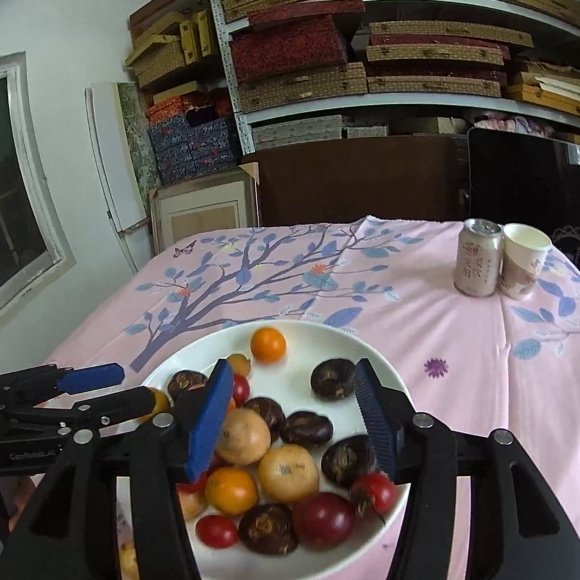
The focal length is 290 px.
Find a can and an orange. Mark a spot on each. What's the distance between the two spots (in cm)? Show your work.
Can: at (479, 242), depth ≈ 29.2 cm
Orange: at (268, 344), depth ≈ 28.3 cm
Difference in the image plane ≈ 27.6 cm
Depth difference = 29.2 - 28.3 = 0.9 cm
Straight-line distance = sqrt(difference in the image plane^2 + depth difference^2) = sqrt(27.6^2 + 0.9^2) = 27.6 cm
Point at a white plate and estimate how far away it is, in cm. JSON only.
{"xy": [312, 344], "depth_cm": 28.6}
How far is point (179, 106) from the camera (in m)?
1.197
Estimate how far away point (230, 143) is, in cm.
121.7
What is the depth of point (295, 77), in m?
0.887
